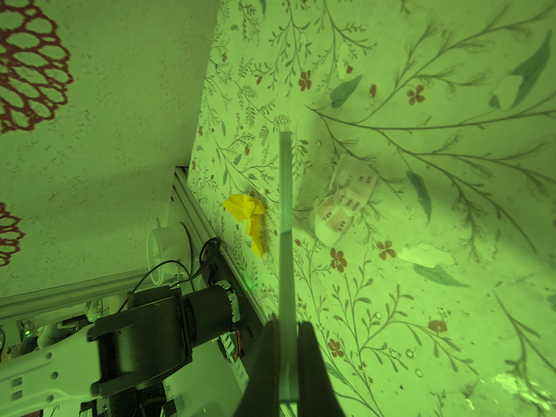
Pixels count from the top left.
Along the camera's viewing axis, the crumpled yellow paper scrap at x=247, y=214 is 11 inches out.
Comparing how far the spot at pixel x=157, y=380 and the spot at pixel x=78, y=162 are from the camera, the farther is the spot at pixel x=78, y=162.
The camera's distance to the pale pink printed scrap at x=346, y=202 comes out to 7 inches.
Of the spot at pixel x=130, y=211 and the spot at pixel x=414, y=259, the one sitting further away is the spot at pixel x=130, y=211.
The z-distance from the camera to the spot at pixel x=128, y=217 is 21 inches.
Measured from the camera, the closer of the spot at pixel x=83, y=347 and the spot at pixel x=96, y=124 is the spot at pixel x=83, y=347.
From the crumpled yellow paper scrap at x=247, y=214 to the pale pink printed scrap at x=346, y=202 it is 5 inches.
